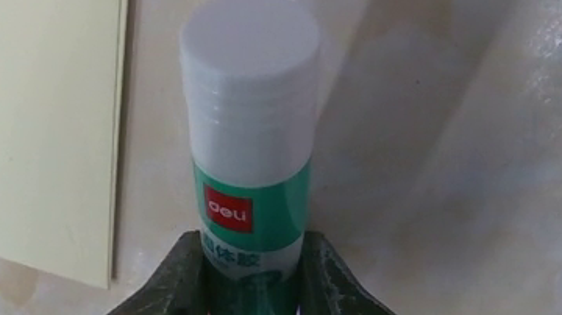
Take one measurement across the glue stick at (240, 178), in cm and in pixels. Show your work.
True span ≈ 1.8 cm
Edge pixels: (195, 178), (308, 178)
Span in pixels = 308 - 195 = 113 px
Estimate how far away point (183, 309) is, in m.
0.100
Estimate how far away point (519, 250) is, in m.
0.140
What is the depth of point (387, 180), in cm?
14.0
